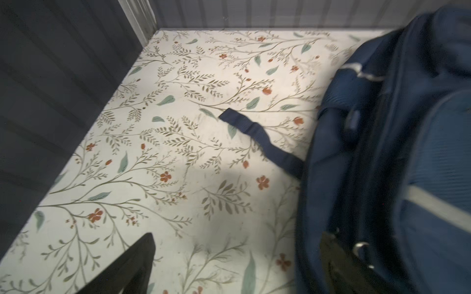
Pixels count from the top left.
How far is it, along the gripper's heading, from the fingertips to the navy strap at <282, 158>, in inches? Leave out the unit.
4.9
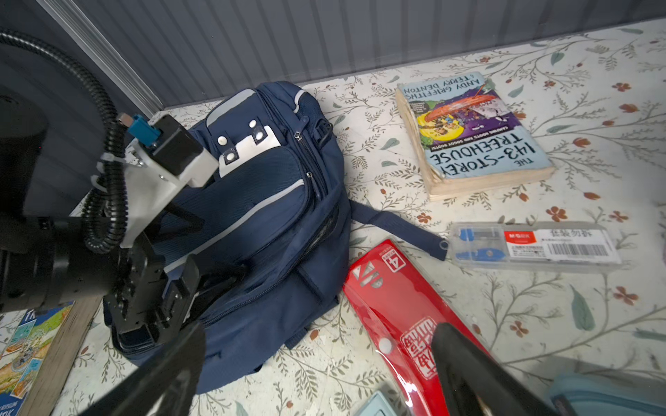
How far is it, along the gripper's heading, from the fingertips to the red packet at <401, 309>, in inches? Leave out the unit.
4.0
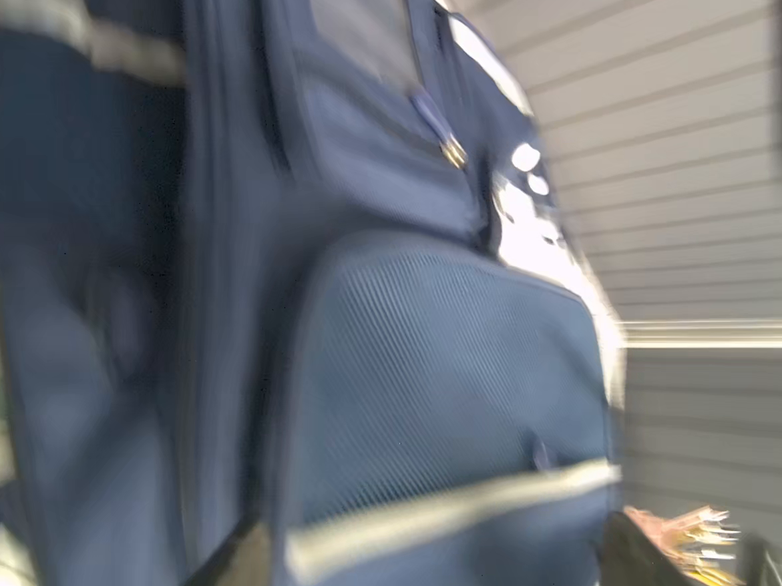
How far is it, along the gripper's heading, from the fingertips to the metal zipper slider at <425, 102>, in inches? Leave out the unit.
9.4
